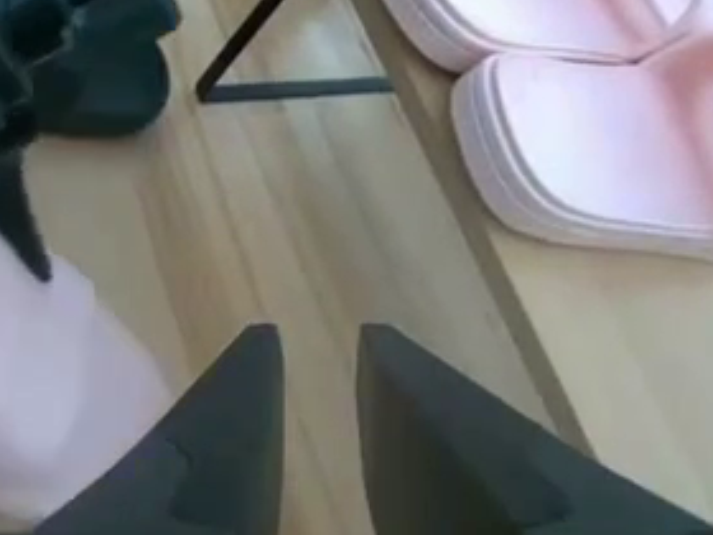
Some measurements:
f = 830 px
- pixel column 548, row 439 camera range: 3.0 inches
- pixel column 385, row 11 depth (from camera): 14.5 inches
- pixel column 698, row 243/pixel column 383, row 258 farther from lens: pixel column 383, row 258
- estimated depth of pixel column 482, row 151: 13.1 inches
